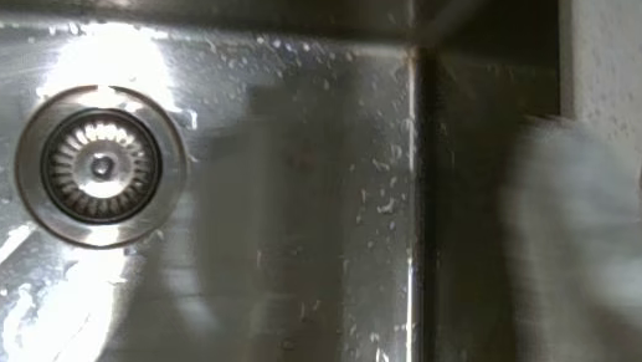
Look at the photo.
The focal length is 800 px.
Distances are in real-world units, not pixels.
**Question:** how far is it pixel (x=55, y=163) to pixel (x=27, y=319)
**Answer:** 11.2 centimetres

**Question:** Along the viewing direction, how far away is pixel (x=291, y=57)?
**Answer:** 61.8 centimetres

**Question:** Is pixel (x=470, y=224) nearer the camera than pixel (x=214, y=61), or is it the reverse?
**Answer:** pixel (x=470, y=224)

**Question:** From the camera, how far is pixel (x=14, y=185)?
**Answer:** 57.5 centimetres

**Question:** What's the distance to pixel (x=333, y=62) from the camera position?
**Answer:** 62.2 centimetres

